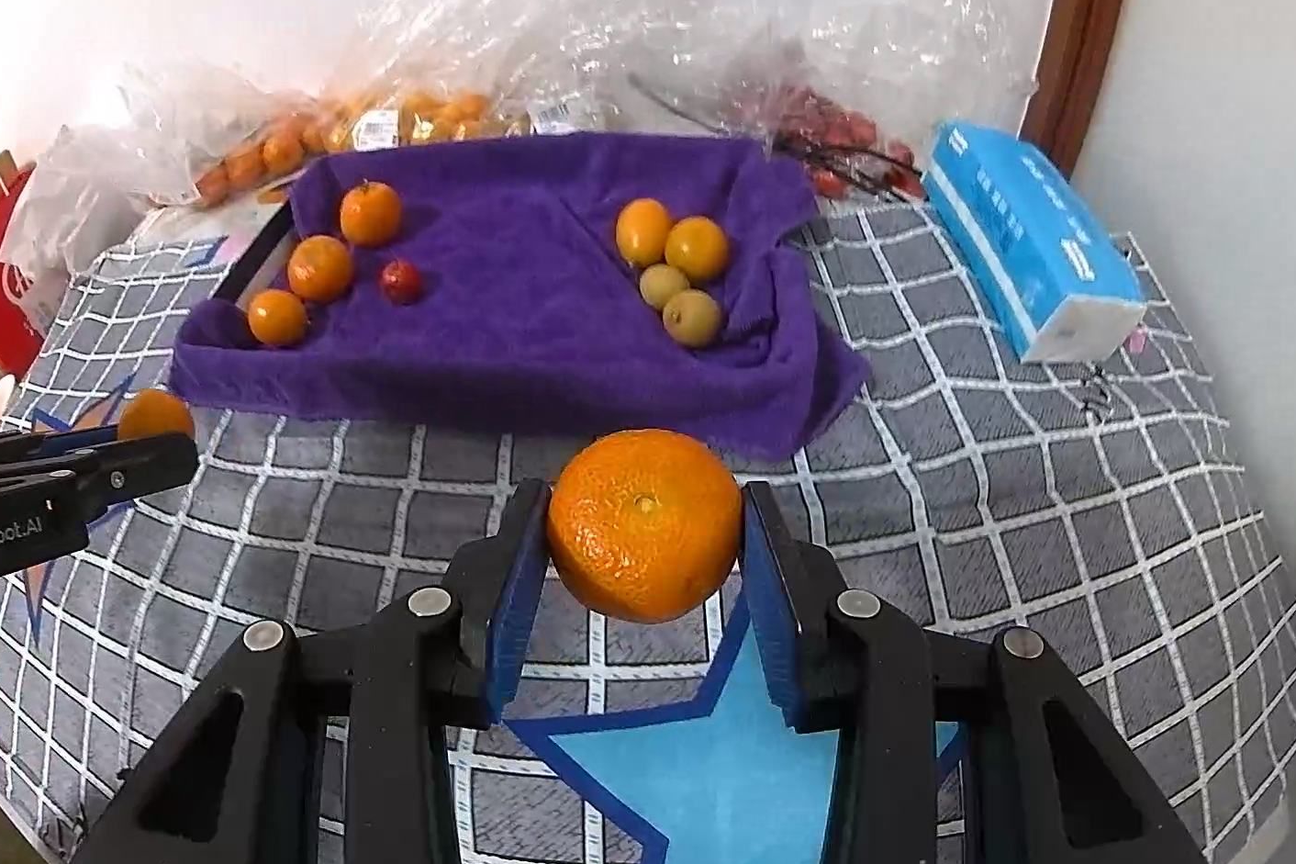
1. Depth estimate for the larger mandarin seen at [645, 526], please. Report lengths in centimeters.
9.9cm.
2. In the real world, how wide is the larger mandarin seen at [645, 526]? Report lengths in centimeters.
3.7cm.
